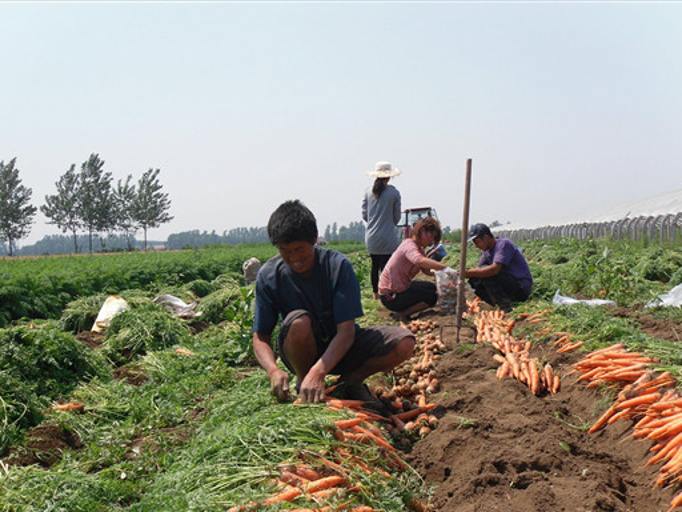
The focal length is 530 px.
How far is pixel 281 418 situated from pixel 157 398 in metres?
2.07

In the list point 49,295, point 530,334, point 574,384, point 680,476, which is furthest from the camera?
point 49,295

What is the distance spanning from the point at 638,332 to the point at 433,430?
2.05 meters

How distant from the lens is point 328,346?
11.8ft

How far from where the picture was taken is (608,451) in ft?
10.3

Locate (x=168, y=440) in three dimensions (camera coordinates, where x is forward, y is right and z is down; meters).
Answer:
(3.42, -1.13, 1.20)

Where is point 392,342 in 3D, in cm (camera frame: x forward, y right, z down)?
(373, 36, 61)

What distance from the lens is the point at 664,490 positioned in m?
2.56

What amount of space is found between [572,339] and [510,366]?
0.80 metres

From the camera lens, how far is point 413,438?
11.9 feet

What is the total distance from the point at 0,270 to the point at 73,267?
1.63m

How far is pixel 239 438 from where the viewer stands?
261 centimetres

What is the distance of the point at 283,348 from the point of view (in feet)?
12.0

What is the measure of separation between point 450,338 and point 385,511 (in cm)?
360

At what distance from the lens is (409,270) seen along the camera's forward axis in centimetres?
694

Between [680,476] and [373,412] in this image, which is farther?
[373,412]

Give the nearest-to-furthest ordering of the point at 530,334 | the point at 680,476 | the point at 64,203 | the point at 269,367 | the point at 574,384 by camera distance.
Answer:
the point at 680,476 → the point at 269,367 → the point at 574,384 → the point at 530,334 → the point at 64,203

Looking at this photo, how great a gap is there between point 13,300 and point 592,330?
8.93 metres

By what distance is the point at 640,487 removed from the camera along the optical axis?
2705 mm

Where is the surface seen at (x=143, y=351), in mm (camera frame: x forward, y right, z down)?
(6362, -2403, 1158)

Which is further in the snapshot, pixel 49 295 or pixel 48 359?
pixel 49 295

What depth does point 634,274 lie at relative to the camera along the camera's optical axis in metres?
9.35

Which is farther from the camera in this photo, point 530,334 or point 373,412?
point 530,334
